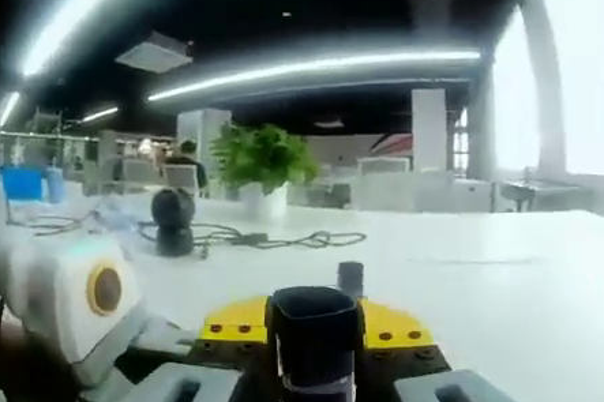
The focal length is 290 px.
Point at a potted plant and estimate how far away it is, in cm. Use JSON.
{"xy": [266, 160], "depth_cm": 88.8}
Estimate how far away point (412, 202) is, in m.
1.42
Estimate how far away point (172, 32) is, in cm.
311.9
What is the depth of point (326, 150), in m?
5.51
